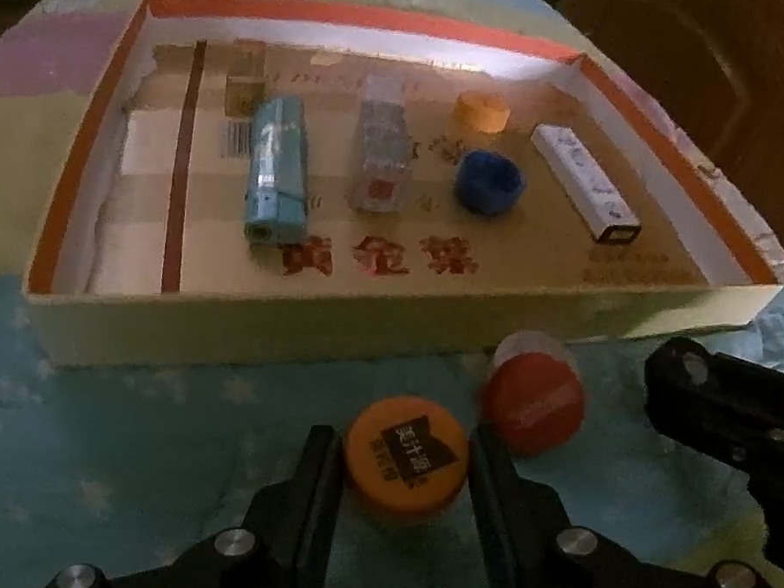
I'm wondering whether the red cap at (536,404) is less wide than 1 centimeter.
no
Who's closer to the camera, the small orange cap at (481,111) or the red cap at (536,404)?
Looking at the small orange cap at (481,111) and the red cap at (536,404), the camera sits closer to the red cap.
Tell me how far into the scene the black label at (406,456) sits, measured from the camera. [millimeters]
Along the camera's viewing axis, the black label at (406,456) is 120 millimeters out.
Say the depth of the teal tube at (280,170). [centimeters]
Along the camera's viewing axis, the teal tube at (280,170) is 19.3 centimeters out.
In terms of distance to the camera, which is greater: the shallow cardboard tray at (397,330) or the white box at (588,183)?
Out of the shallow cardboard tray at (397,330) and the white box at (588,183), the one further from the camera is the white box.
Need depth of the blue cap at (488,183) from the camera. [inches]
In camera coordinates, the blue cap at (488,183) has a depth of 9.0 inches.
